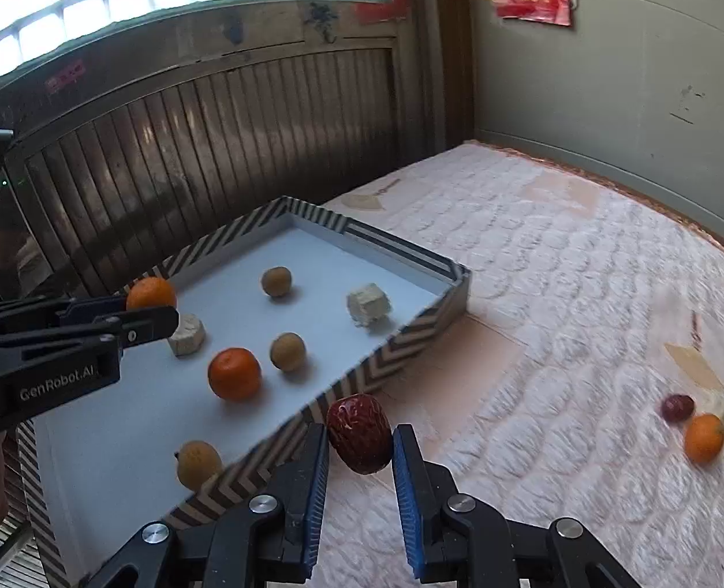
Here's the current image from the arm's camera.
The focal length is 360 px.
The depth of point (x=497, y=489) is 0.152 metres.
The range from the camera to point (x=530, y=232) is 0.341 metres.
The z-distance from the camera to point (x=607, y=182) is 0.470 metres.
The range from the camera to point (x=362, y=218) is 0.386 metres.
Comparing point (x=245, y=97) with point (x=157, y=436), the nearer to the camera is point (x=157, y=436).
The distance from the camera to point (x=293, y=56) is 0.419 metres.
